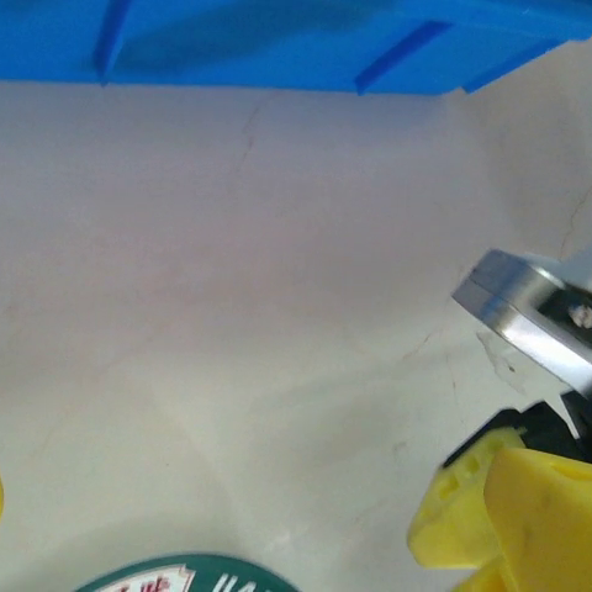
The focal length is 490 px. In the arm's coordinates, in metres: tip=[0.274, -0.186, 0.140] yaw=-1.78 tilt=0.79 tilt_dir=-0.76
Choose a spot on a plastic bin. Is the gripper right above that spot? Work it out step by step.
Plastic bin: pixel (363, 46)
Where the gripper would land: (107, 434)
Error right in the image ~ 0.102 m
Error up in the image ~ 0.178 m
Image right, in the arm's axes = (cos(yaw), sin(yaw)) = (cos(-1.78), sin(-1.78)) = (-0.208, -0.978)
Image up, in the arm's axes = (-sin(yaw), cos(yaw)) = (0.978, -0.208)
Move = error right * image right + error up * image up = 0.102 * (-0.208, -0.978) + 0.178 * (0.978, -0.208) = (0.153, -0.137) m
Target = tip + move = (0.274, -0.186) + (0.153, -0.137) = (0.427, -0.323) m
Distance to move = sqrt(0.153**2 + (-0.137)**2) = 0.205 m
Lined up (within 0.02 m)? 0.205 >= 0.02, so no
